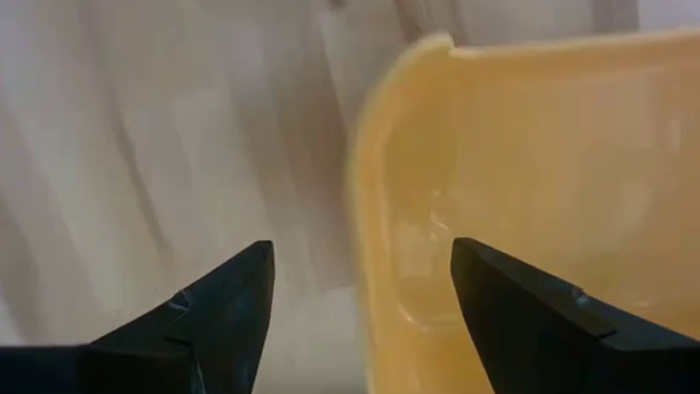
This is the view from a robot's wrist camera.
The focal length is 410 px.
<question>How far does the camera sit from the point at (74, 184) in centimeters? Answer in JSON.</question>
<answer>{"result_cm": 17.6}</answer>
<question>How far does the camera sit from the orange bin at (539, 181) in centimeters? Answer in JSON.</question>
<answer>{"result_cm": 18.3}</answer>
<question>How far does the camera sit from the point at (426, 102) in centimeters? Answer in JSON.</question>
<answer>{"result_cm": 17.3}</answer>
